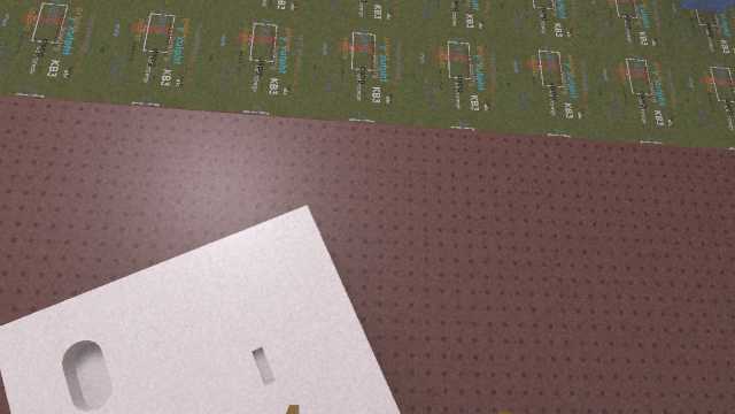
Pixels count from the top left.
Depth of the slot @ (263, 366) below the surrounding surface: 0.005 meters
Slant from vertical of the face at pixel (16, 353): 90 deg
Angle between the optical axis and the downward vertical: 20 deg
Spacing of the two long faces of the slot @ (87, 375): 0.016 meters
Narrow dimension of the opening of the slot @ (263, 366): 0.005 meters
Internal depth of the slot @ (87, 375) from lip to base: 0.011 meters
